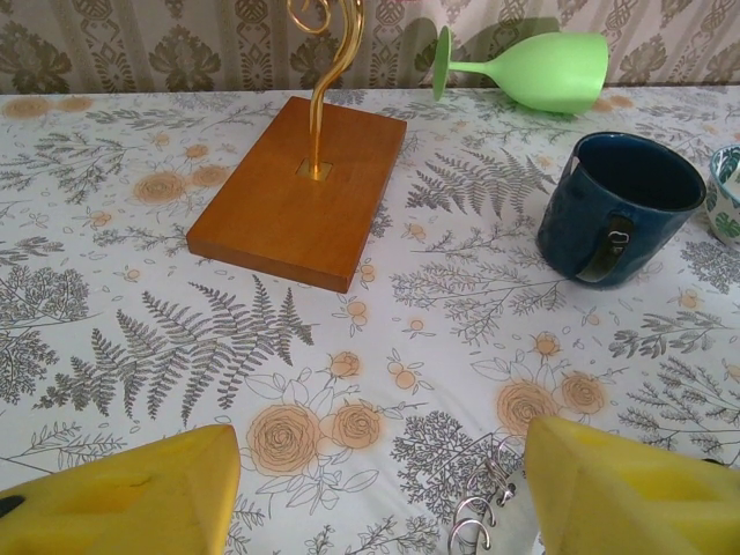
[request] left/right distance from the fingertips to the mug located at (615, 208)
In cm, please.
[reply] right by 15.2cm
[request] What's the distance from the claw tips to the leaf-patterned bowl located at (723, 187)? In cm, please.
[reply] approximately 40.6cm
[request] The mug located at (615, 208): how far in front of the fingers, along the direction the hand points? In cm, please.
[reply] approximately 20.8cm
